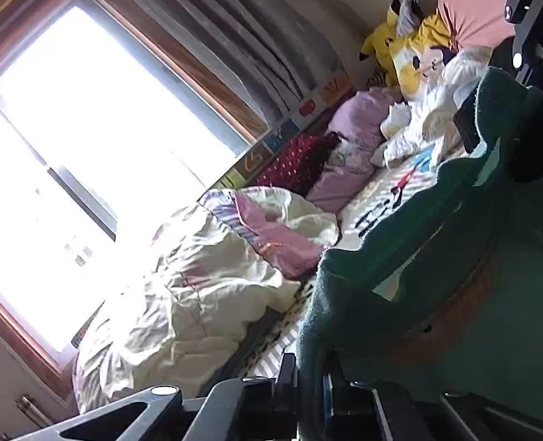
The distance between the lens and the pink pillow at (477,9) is 1047 mm.
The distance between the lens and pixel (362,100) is 1508 mm.
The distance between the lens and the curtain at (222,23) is 1756 mm.
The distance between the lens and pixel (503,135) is 141 mm.
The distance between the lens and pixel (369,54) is 1792 mm.
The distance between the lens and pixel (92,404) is 1082 mm.
